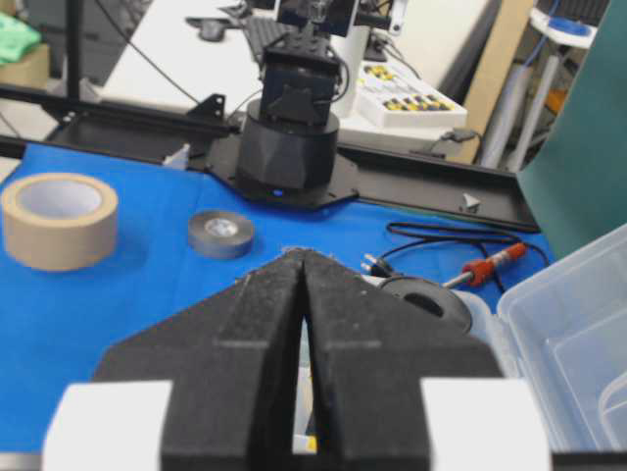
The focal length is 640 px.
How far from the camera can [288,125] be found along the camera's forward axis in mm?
759

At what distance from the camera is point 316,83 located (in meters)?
0.717

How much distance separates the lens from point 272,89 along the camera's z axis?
72.5 cm

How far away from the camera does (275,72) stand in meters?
0.711
